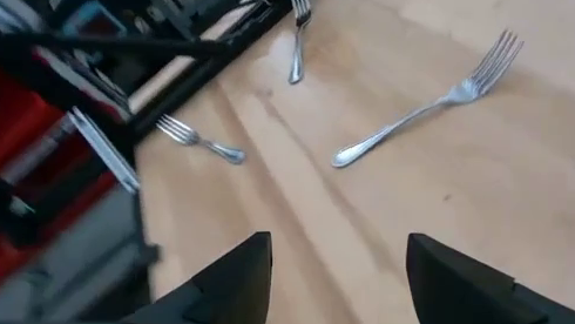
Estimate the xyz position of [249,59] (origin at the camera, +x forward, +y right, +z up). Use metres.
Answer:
(0.610, -0.059, 0.161)

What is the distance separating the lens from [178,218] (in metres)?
0.470

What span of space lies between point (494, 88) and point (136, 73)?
2640 millimetres

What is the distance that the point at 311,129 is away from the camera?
1.400ft

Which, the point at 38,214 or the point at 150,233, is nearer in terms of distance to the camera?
the point at 150,233

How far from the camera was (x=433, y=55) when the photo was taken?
1.265 feet

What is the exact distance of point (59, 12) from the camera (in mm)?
2213

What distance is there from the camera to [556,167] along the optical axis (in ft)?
0.835

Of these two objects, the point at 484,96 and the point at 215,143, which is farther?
the point at 215,143

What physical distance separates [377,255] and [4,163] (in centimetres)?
159.0

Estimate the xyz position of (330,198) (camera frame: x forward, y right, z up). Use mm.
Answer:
(354, 40, -35)

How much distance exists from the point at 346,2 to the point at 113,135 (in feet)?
1.374

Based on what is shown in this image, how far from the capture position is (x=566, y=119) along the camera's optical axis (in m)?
0.271

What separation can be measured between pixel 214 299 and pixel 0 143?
1.687 m

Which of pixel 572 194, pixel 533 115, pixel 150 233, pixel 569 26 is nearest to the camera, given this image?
pixel 572 194

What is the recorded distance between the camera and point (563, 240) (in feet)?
0.745

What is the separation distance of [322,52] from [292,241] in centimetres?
27.2

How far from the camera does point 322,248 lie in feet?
1.073

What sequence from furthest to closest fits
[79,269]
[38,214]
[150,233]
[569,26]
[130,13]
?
[130,13] > [79,269] > [38,214] > [150,233] > [569,26]

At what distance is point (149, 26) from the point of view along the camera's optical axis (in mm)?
2586

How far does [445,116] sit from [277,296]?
0.217 metres

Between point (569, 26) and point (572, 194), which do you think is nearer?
point (572, 194)

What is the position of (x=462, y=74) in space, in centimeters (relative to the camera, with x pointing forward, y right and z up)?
(35.1, 16.5, 8.2)
